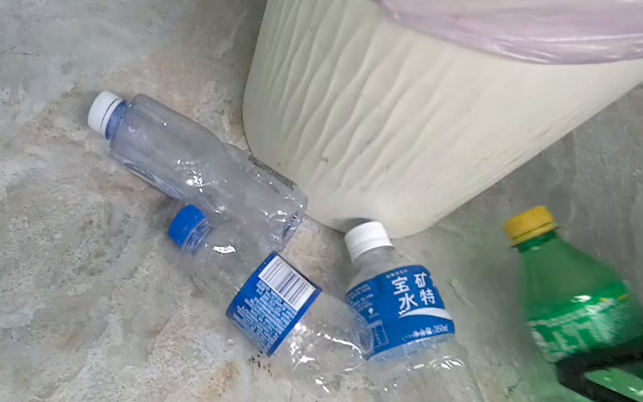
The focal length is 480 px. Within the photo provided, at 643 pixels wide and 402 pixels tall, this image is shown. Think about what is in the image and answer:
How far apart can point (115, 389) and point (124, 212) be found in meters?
0.128

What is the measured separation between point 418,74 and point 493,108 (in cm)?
4.1

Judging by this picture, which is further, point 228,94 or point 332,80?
point 228,94

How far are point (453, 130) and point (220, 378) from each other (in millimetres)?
211

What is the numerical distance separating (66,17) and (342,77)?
0.980 feet

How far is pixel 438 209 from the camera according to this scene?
394 millimetres

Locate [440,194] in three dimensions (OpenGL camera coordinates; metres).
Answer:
(0.075, 0.003, -0.363)

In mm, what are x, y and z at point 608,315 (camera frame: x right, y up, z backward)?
(172, -68, -361)

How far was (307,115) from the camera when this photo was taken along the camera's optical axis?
1.129 ft

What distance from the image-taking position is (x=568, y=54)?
0.243 metres

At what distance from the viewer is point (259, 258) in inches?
13.19

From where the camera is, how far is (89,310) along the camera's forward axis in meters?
0.314

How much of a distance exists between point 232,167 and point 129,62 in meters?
0.168

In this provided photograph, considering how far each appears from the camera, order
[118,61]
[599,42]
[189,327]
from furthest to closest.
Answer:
[118,61] > [189,327] > [599,42]

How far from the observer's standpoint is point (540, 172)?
1.827ft

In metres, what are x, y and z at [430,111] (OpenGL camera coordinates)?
(0.055, 0.046, -0.291)

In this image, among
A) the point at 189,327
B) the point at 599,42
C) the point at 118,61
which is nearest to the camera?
the point at 599,42

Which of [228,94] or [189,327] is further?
[228,94]

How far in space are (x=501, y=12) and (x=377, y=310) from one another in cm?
18.9

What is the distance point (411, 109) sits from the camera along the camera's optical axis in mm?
294

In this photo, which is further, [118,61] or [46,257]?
[118,61]

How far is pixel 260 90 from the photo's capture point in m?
0.392

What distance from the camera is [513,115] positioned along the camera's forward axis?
0.934 feet
